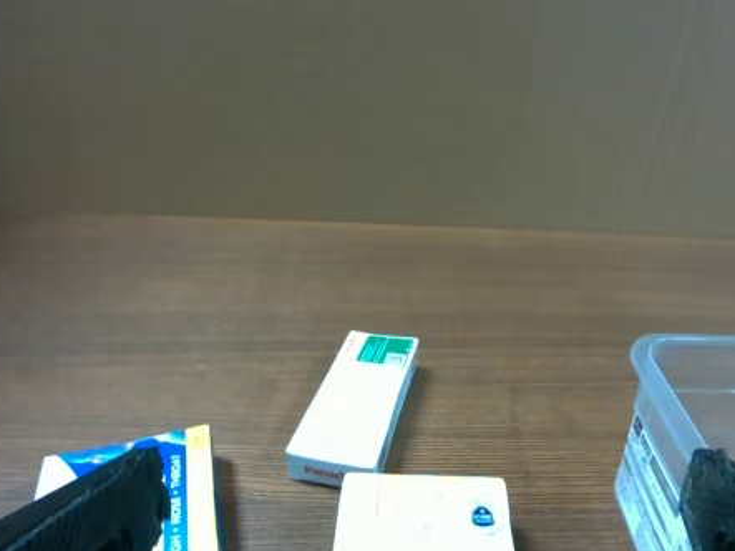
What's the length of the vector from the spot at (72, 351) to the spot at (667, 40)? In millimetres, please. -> Around 592 mm.
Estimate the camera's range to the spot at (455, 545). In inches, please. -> Roughly 8.9 in.
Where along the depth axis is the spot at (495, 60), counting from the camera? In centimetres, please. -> Close to 52.7 cm.
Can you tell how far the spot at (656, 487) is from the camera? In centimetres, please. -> Somewhere near 22.2 cm.
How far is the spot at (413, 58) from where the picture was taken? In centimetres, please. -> Around 53.4 cm.
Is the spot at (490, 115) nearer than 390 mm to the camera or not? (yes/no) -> No
